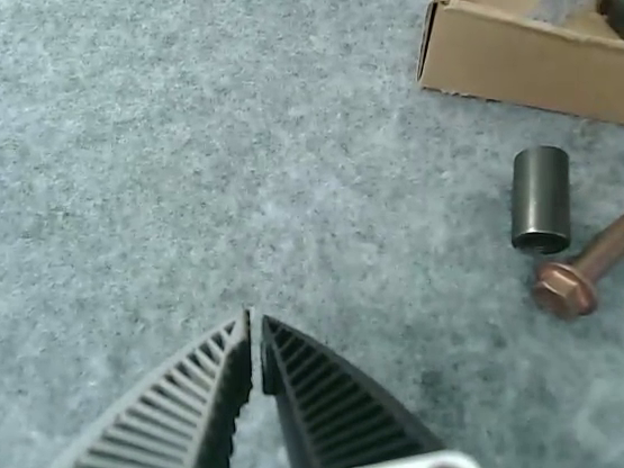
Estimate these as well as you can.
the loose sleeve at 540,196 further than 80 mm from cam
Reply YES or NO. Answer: YES
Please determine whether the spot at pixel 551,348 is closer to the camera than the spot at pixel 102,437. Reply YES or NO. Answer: NO
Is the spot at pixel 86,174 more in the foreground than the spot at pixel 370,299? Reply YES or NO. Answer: NO
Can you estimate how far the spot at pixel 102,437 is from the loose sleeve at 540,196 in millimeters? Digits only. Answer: 147
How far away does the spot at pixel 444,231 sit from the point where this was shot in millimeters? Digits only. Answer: 185
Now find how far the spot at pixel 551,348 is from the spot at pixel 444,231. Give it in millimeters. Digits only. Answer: 52
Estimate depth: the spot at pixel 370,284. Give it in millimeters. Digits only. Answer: 179
